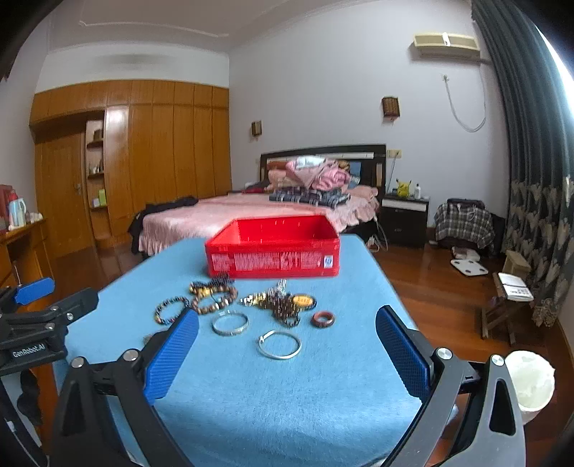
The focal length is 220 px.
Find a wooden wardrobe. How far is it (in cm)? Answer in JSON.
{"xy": [166, 132], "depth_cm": 268.5}
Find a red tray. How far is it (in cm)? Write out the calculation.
Position in the image: (297, 245)
Endpoints: (205, 249), (339, 245)
Apparent size = √((339 − 205)² + (249 − 245)²) = 134 px
Real size ≈ 23.6 cm
Depth = focal length × real size / apparent size = 220 × 23.6 / 134 = 38.7 cm
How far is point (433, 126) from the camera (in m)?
1.687
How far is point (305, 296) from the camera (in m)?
0.340
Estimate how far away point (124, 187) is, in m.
2.396
